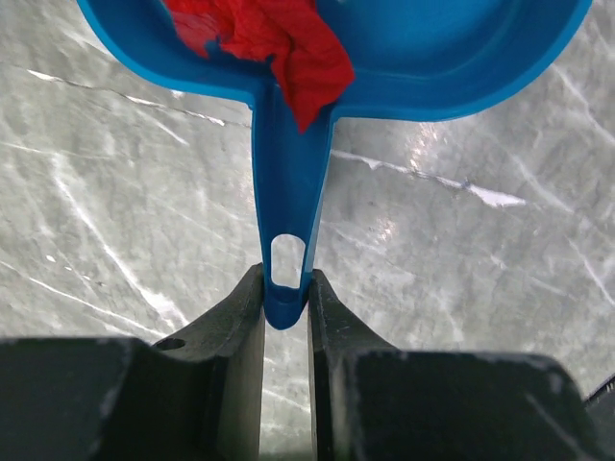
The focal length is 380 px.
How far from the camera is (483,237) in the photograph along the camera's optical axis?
0.171 meters

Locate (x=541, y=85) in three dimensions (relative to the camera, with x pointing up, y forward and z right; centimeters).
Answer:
(5.3, 13.5, 8.5)

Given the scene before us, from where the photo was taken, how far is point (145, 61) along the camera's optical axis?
9.5cm

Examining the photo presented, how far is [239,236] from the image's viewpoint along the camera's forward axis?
0.185 meters

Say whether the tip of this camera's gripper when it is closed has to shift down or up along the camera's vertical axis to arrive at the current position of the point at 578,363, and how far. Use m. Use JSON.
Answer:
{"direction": "down", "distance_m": 0.055}

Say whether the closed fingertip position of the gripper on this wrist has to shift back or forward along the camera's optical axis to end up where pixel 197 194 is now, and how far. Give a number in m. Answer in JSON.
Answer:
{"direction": "forward", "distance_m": 0.025}

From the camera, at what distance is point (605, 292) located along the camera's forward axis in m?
0.181

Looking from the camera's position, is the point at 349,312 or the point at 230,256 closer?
the point at 349,312

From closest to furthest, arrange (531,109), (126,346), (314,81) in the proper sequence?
(126,346)
(314,81)
(531,109)

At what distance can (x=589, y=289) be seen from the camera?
0.593 feet

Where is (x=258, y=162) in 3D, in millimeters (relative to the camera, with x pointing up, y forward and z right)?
(20, 105, -13)

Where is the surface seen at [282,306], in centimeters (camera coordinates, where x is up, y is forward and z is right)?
(-2.3, 11.8, -0.8)

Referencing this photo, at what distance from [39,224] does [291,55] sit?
6.78 inches

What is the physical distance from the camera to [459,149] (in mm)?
150

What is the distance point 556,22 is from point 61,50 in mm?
166

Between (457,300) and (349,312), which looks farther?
(457,300)

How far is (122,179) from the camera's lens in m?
0.174

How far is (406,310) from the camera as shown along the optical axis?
7.85 inches

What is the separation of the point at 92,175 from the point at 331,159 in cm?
11.1

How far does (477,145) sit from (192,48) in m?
0.111

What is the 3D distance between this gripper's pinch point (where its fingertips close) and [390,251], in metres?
0.056

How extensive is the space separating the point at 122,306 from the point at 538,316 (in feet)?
0.755

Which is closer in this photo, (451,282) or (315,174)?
(315,174)

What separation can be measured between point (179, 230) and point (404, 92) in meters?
0.129

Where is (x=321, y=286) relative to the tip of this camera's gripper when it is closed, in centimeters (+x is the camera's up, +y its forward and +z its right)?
(0.1, -2.9, 1.1)

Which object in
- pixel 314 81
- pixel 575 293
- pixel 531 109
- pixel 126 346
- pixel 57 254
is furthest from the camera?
pixel 57 254

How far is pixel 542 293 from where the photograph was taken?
0.185 m
